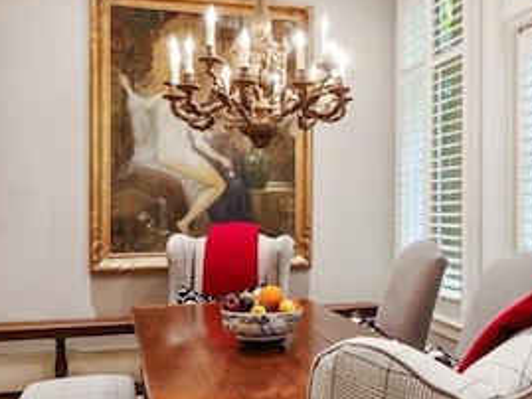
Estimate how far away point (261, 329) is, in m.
2.074
